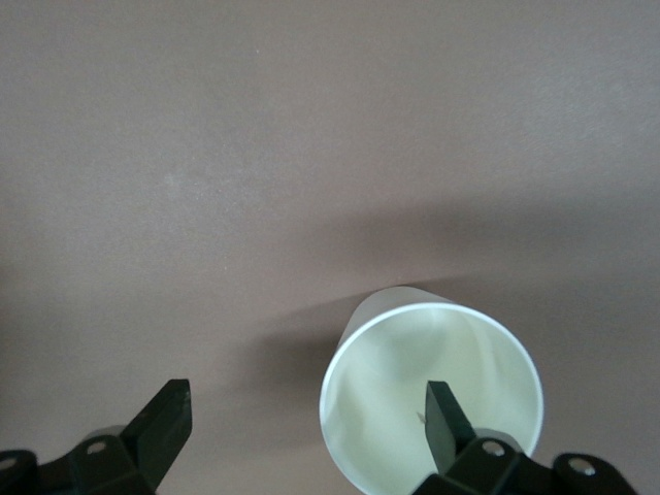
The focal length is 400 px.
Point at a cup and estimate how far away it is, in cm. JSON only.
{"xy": [408, 337], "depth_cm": 21.7}
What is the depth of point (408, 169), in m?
0.210
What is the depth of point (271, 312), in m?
0.219
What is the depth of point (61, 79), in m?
0.209
